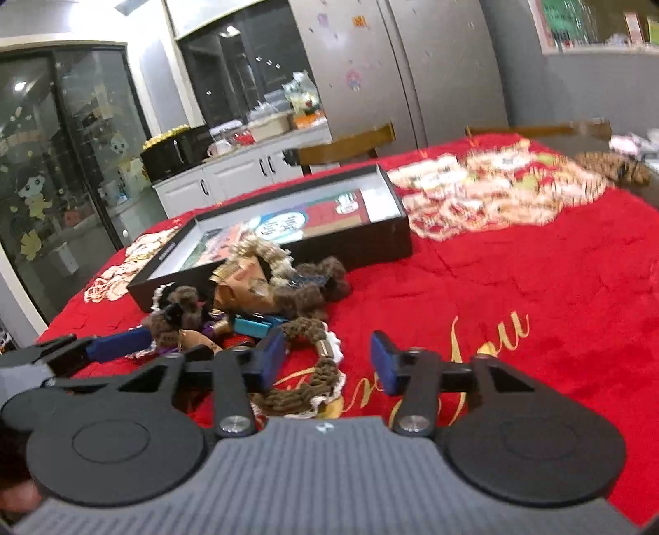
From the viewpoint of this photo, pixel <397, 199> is 302 mm away.
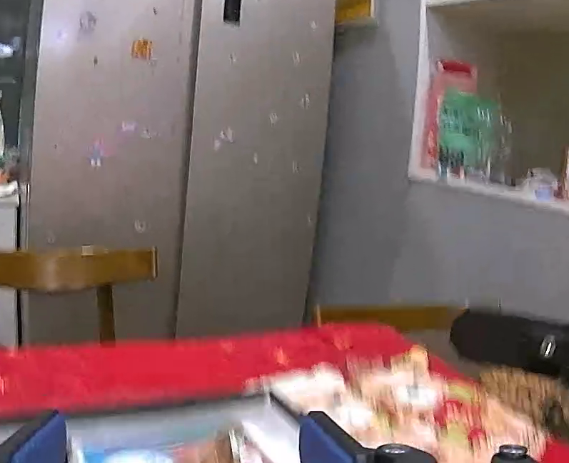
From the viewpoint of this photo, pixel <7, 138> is 1788 mm away.
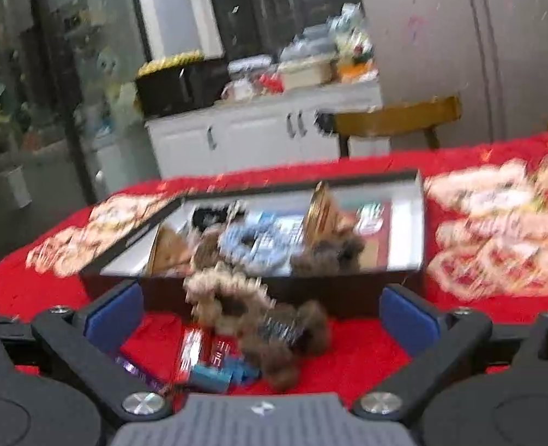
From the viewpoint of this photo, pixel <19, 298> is 432 mm away.
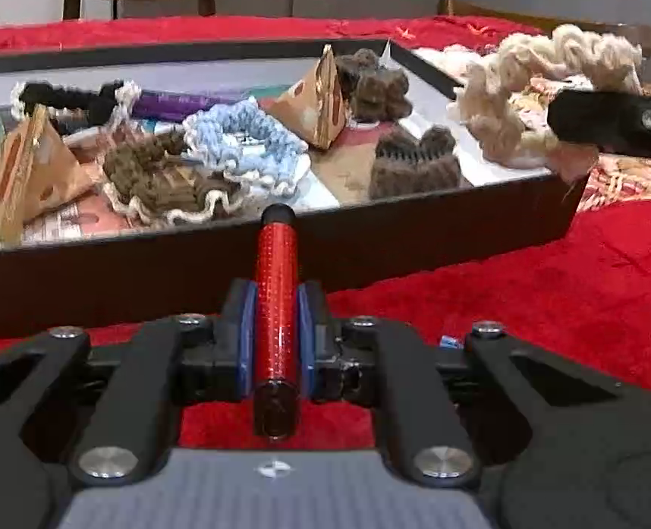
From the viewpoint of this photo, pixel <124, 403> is 74 mm away.
